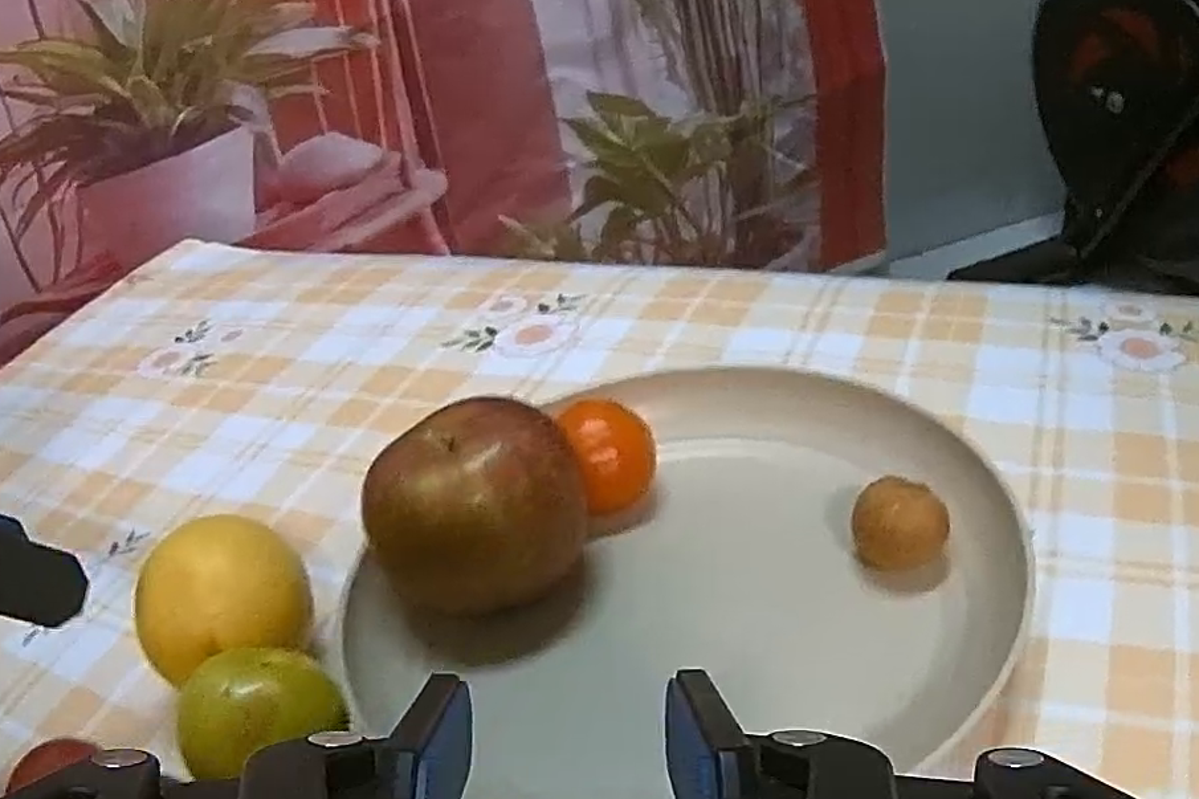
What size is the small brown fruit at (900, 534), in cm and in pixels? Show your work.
True size ≈ 2.7 cm
Endpoints: (900, 477), (900, 570)
Apparent size = 570 − 477 = 93 px
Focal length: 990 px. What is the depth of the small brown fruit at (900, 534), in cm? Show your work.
Distance = focal length × true size ÷ apparent size = 990 × 2.7 ÷ 93 = 28.7 cm
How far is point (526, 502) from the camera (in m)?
0.27
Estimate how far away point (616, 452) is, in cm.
31.6
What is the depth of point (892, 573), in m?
0.28
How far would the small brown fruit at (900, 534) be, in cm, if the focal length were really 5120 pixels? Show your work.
Distance = focal length × true size ÷ apparent size = 5120 × 2.7 ÷ 93 = 148.6 cm
